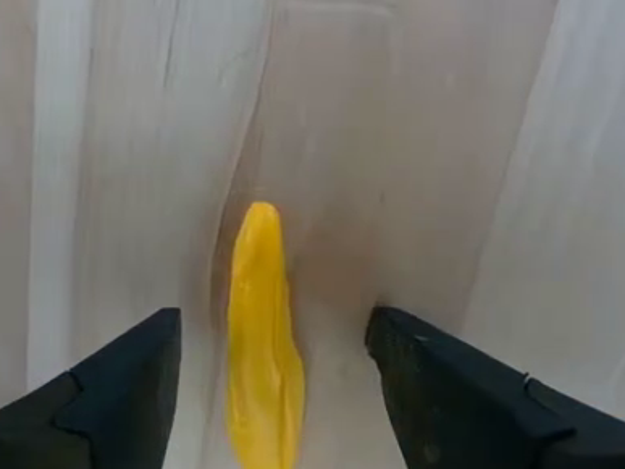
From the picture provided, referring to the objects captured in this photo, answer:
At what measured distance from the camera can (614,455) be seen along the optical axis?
53 millimetres

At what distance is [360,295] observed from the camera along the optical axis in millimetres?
112

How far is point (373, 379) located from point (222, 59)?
7.4 centimetres

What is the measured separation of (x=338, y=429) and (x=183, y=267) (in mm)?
50

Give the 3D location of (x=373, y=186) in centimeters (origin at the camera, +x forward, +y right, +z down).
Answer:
(10.6, 1.2, -0.9)

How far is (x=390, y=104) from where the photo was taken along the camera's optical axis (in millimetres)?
101

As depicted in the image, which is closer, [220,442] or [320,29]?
[320,29]

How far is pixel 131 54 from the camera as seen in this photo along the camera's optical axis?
0.323 feet

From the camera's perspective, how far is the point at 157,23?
3.82 inches

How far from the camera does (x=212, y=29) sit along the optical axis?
9.7cm

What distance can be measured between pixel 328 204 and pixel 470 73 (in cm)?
3.5

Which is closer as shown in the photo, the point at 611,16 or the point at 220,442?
the point at 611,16

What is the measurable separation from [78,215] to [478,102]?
0.08 meters

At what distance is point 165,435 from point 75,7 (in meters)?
0.08

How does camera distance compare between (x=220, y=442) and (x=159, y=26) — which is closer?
(x=159, y=26)

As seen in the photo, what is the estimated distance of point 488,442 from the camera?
7.1 centimetres

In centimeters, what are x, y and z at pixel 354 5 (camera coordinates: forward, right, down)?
(9.7, 0.7, -4.1)

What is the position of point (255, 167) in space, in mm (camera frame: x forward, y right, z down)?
(105, -12, -13)

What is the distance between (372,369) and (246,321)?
31mm

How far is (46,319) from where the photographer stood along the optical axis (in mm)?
114

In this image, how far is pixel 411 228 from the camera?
10.8 cm
